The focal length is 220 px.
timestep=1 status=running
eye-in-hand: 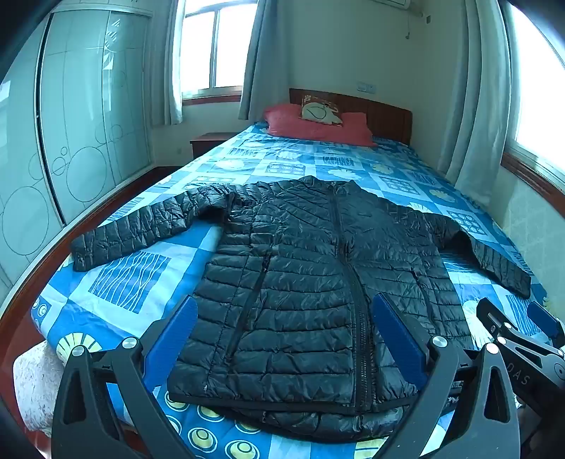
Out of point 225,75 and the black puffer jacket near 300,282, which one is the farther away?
point 225,75

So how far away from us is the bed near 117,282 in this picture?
about 0.33 m

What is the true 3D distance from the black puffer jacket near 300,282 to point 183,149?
about 2.35 m

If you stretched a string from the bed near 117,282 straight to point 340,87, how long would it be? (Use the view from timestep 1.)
about 2.07 m

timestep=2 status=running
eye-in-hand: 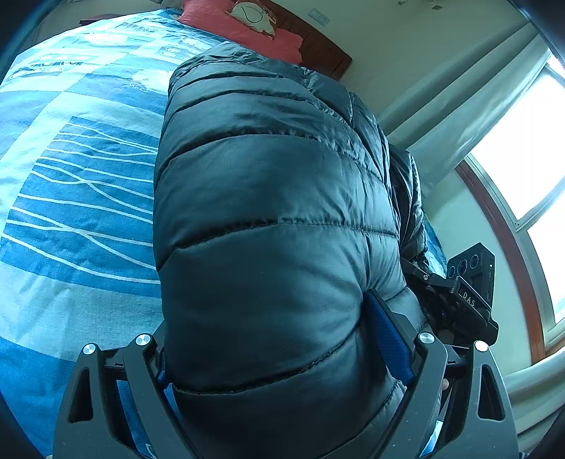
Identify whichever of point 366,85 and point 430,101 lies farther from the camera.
point 366,85

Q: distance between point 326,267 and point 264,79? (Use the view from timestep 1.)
about 1.83 m

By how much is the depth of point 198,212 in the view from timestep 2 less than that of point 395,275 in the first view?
0.32 m

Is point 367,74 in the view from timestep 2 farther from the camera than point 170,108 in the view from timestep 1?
no

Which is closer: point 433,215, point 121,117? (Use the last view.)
point 121,117

